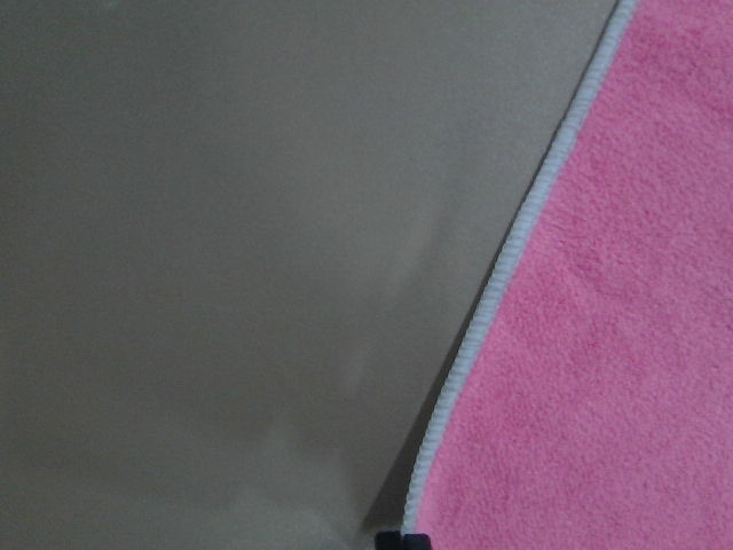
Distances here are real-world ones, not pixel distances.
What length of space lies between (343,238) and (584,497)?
4.75 inches

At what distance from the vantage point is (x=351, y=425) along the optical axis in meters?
0.167

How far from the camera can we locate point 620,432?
18.3cm

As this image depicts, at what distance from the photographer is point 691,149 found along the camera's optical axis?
0.188 meters

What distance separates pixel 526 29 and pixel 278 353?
13.3 centimetres

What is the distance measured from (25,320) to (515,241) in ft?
0.490

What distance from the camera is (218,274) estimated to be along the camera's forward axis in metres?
0.158

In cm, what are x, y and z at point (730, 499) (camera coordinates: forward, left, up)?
(19.3, -13.3, -8.1)

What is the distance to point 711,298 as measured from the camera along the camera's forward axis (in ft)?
0.623

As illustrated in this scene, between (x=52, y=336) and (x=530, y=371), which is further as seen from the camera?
(x=530, y=371)

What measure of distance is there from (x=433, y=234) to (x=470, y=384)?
0.050m

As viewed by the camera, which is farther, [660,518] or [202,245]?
[660,518]

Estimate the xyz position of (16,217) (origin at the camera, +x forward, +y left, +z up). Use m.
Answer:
(0.147, 0.097, 0.017)

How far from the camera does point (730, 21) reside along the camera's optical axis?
0.192 meters

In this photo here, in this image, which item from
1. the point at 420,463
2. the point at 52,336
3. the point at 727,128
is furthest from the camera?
the point at 727,128

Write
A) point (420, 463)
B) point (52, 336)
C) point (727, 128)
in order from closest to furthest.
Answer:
point (52, 336) < point (420, 463) < point (727, 128)

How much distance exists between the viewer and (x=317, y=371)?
165mm

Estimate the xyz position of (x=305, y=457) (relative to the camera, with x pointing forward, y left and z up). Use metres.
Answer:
(0.164, 0.019, -0.056)

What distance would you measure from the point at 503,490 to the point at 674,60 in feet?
0.526

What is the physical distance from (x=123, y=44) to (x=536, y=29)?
130 millimetres

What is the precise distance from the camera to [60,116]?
0.487 feet

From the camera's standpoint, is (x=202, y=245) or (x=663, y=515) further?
(x=663, y=515)

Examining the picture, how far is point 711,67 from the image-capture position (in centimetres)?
18.9
